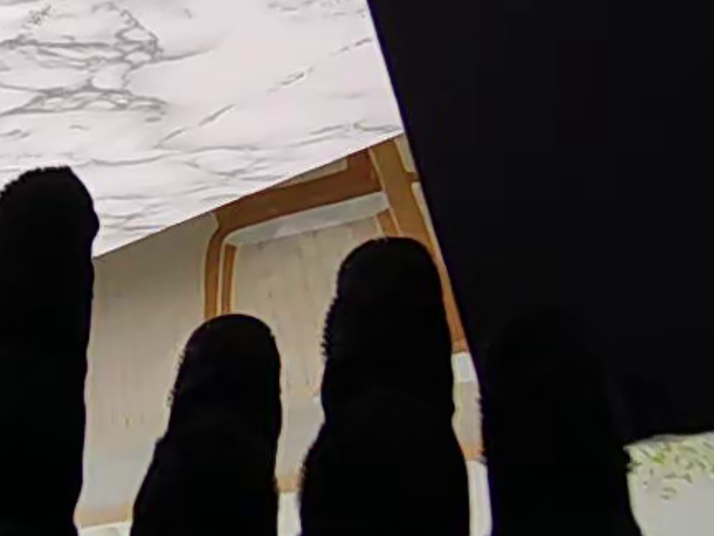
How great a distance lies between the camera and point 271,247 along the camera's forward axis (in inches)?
25.20

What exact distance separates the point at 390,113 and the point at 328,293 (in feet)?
0.618

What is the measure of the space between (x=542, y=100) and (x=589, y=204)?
1.9 centimetres

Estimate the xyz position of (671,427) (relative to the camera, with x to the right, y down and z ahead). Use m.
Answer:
(0.048, 0.025, 0.158)

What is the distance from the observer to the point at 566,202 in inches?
6.43

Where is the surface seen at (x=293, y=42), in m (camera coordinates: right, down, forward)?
(-0.024, -0.084, 0.335)

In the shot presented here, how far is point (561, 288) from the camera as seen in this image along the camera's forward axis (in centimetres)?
16.5

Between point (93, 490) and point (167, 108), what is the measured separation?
40.3cm

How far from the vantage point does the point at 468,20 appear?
6.64 inches

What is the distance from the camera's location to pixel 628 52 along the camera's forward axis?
157 millimetres

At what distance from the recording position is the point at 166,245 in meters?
0.677

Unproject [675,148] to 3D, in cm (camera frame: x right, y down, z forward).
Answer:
(4.9, -1.9, 15.5)

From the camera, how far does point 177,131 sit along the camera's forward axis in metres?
0.398

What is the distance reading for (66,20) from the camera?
0.860 ft

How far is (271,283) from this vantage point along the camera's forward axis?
25.05 inches

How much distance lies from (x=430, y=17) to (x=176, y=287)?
1.705 feet
